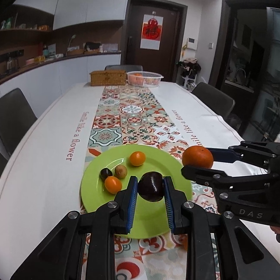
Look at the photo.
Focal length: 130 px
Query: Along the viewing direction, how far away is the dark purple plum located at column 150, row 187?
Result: ~110 mm
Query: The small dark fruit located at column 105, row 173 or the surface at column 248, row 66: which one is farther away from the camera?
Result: The surface at column 248, row 66
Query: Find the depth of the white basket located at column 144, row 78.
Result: ~806 mm
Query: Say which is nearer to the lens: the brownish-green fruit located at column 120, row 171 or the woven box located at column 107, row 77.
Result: The brownish-green fruit
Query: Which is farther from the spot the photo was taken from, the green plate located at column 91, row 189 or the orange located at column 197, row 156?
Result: The green plate
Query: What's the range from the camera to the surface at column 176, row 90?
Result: ~863 mm
